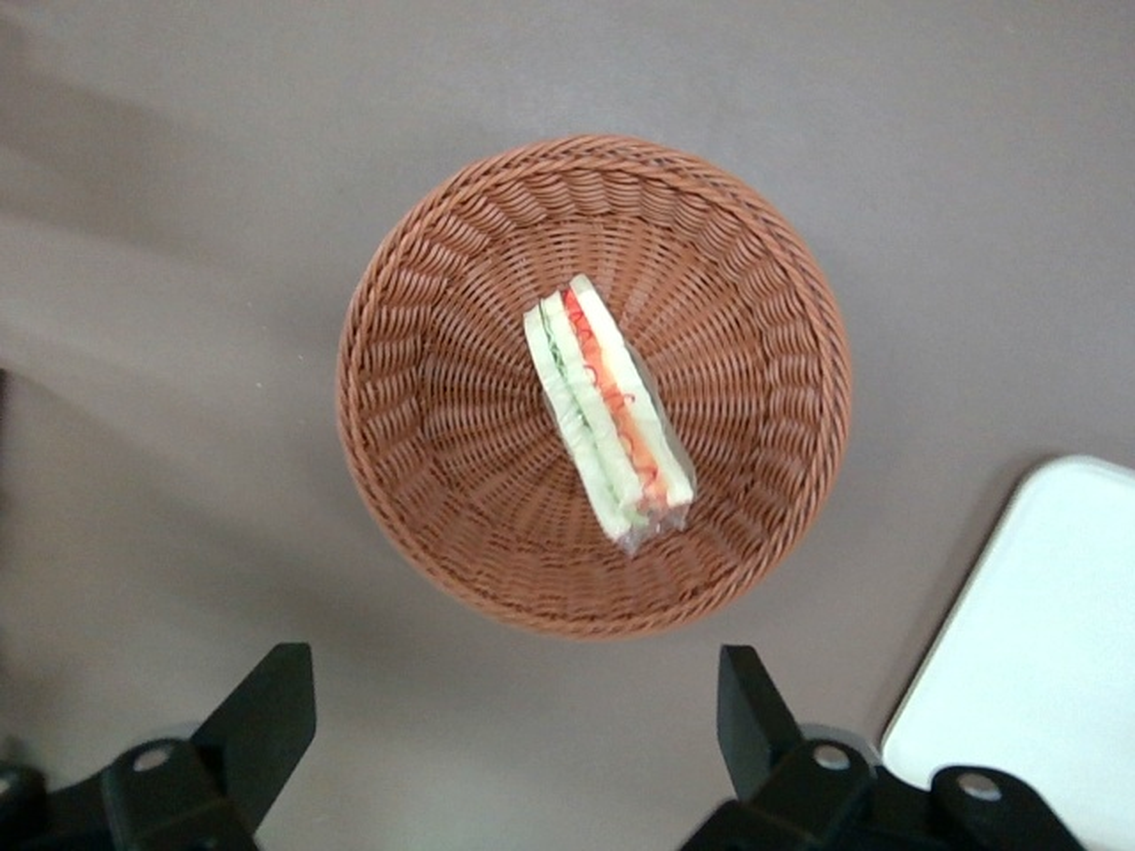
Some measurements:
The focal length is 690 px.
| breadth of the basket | 289 millimeters |
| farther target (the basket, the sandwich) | The basket |
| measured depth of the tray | 475 millimeters |
